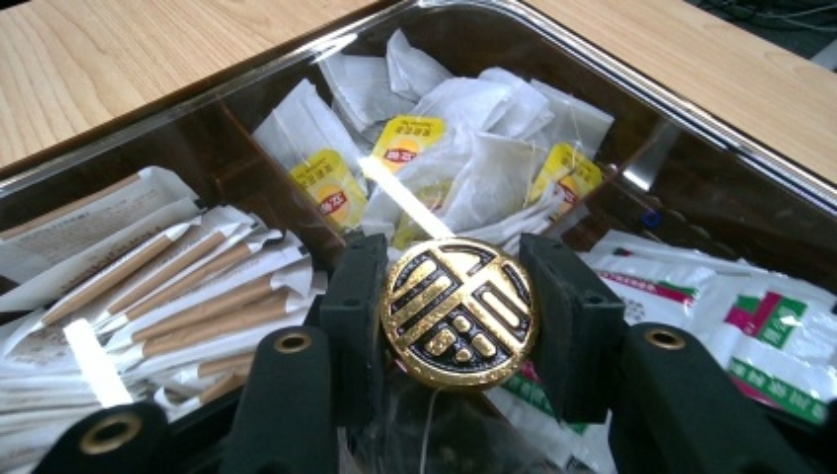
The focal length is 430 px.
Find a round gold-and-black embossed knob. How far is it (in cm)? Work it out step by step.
Pixel: (460, 320)
Endpoints: (459, 237), (459, 388)
Size in the image = 388 - 237 = 151 px
Actual size: about 2.9 cm
Distance from the camera = focal length * actual size / size in the image = 430 * 2.9 / 151 = 8.3 cm
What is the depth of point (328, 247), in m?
0.14
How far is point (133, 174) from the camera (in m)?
0.15
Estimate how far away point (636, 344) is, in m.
0.06
